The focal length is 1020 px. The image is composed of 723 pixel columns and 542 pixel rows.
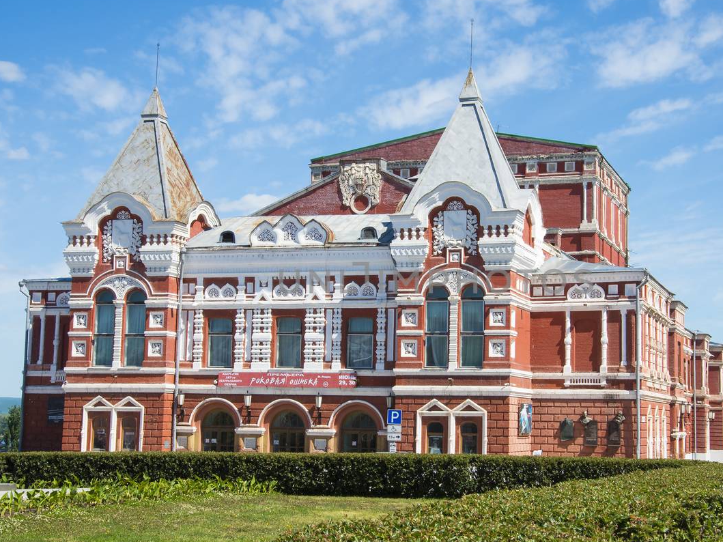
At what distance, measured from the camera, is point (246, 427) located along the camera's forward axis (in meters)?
39.7

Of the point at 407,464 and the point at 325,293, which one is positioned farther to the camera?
the point at 325,293

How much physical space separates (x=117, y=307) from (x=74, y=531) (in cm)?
2223

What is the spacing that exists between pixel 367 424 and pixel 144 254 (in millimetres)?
11038

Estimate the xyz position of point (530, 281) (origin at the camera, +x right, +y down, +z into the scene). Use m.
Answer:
(6.36, 0.40, 38.14)

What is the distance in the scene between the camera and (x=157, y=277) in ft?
134

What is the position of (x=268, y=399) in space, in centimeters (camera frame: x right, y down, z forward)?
(-358, 498, 3976)

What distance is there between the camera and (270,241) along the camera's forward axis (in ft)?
135

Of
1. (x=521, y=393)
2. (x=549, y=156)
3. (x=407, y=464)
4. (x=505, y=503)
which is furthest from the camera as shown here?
(x=549, y=156)

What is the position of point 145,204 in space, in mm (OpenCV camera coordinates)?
(-8449, -2614, 40781)

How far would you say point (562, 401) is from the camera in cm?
3741

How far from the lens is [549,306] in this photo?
37.9m

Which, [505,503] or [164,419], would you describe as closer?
[505,503]

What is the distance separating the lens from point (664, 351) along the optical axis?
42.5 meters

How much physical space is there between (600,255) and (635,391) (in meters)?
13.9

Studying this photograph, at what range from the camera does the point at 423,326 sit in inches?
1468

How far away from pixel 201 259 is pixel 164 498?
1631 centimetres

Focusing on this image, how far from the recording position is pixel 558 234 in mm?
48714

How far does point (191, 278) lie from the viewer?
4114 centimetres

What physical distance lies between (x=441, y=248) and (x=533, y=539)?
29.1 meters

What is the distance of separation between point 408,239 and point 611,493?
2484 cm

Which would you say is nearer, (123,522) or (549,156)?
(123,522)

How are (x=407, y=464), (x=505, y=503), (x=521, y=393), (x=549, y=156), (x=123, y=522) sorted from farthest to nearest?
(x=549, y=156) > (x=521, y=393) > (x=407, y=464) > (x=123, y=522) > (x=505, y=503)
